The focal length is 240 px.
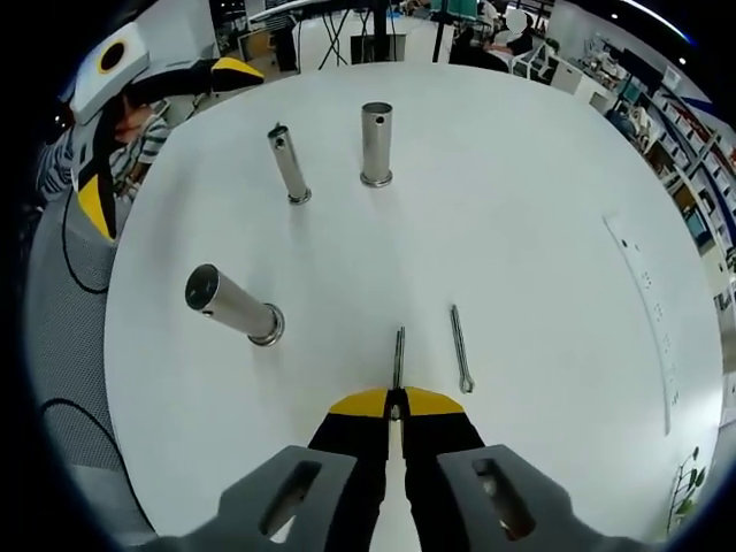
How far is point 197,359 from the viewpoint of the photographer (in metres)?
0.124

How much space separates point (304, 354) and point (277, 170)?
162 millimetres

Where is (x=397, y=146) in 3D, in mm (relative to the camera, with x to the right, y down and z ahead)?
(13, -127, 204)

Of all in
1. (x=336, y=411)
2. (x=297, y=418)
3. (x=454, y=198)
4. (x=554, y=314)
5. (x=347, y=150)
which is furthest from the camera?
(x=347, y=150)

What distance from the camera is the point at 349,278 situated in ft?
0.492

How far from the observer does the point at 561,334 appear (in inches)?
5.40

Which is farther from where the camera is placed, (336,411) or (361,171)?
(361,171)

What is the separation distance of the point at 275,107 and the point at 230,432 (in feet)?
1.205

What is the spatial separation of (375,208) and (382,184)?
0.023 m

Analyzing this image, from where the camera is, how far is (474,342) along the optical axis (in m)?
0.136

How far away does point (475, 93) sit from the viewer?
0.282 m

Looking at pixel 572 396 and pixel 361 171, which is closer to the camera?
pixel 572 396

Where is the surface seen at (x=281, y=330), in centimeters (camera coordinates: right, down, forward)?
(-6.1, 2.9, 13.4)

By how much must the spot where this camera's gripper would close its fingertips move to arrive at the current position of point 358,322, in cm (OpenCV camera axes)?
(-1.9, -3.8, 1.4)

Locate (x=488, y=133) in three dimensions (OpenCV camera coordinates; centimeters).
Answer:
(12.1, -17.1, 22.6)

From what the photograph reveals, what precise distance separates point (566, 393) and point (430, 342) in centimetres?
11.0

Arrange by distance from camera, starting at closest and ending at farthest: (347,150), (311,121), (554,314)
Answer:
(554,314), (347,150), (311,121)

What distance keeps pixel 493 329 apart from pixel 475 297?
0.024m

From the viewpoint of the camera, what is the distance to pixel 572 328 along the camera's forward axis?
0.139m

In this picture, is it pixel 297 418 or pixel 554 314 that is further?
pixel 554 314

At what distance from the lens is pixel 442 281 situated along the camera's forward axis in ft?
0.495

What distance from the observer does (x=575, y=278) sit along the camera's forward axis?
0.155 meters

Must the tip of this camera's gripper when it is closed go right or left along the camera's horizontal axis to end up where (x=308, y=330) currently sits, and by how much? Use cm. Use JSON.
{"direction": "left", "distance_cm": 4.8}

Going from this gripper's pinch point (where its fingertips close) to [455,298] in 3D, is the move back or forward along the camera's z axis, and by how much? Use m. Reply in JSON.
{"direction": "forward", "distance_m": 0.021}

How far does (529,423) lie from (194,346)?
0.746 feet

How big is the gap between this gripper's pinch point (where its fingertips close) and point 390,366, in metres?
0.015

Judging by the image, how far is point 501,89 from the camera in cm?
31.1
